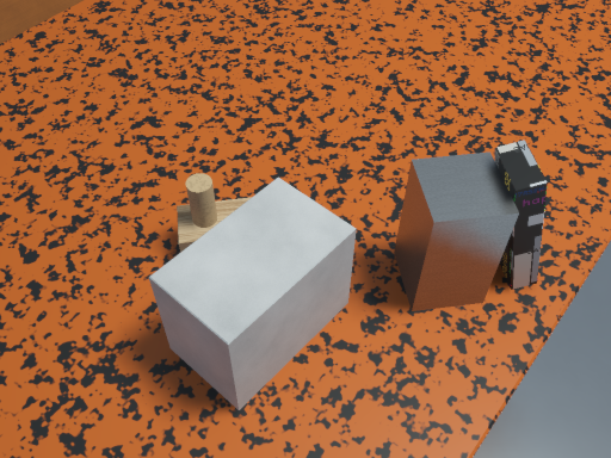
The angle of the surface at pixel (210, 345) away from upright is 0°.
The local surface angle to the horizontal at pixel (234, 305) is 0°.
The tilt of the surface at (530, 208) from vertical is 0°.
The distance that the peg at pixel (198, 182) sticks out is 4 centimetres.
